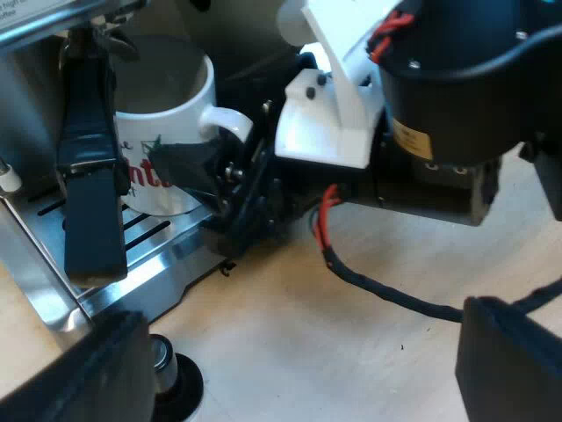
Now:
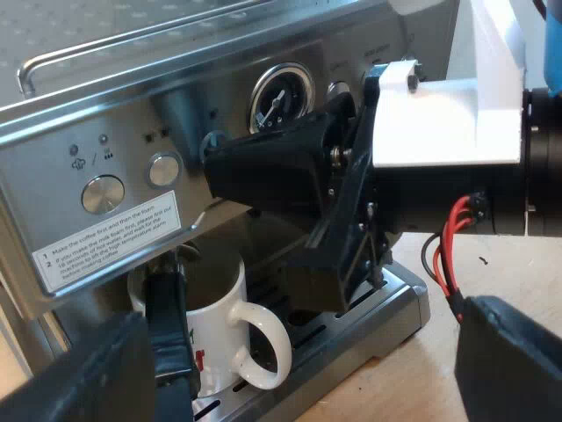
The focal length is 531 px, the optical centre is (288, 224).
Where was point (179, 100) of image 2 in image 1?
out of view
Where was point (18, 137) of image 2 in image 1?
out of view
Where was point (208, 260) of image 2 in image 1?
[147, 62]
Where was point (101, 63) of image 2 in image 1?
out of view
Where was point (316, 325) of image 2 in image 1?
hidden
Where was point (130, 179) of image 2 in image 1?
out of view
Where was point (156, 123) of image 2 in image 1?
out of view
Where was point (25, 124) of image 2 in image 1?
out of view
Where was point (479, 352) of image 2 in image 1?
on the gripper
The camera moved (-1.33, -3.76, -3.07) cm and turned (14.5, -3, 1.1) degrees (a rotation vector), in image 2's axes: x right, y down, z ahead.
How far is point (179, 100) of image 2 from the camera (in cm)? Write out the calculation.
In image 1: out of view, so can't triangulate
Depth ≈ 23.7 cm
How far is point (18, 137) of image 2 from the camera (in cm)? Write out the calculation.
In image 1: out of view, so can't triangulate
Depth ≈ 19.7 cm
